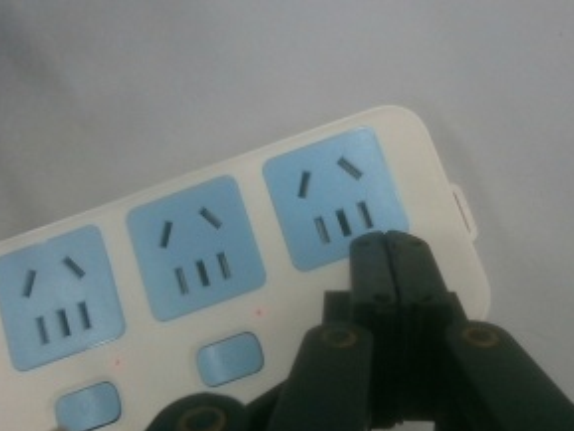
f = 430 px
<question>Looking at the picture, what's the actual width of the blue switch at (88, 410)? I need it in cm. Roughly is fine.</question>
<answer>1 cm.</answer>
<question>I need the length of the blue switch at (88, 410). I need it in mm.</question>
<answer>18 mm.</answer>
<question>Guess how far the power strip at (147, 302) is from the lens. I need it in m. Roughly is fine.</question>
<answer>0.12 m.</answer>
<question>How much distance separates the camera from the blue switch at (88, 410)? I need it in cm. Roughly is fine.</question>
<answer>12 cm.</answer>
